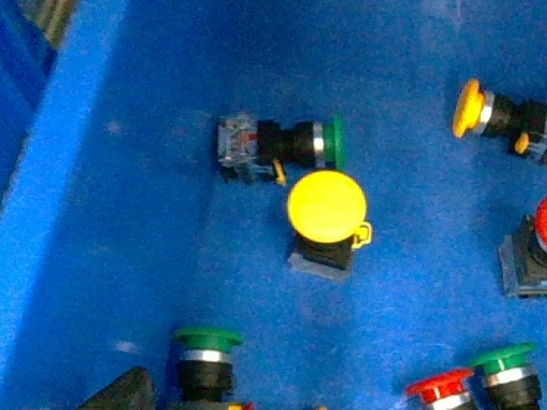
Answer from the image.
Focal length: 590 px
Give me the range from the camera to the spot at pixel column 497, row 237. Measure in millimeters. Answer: approx. 333 millimeters
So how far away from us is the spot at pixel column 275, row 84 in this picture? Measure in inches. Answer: approx. 15.6 inches
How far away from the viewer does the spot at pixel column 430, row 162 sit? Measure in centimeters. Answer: approx. 36.2 centimeters
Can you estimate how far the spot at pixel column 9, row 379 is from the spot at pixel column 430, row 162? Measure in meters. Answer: approx. 0.276 meters
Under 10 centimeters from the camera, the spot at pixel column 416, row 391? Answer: no
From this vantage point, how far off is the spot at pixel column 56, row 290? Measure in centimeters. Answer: approx. 17.1 centimeters
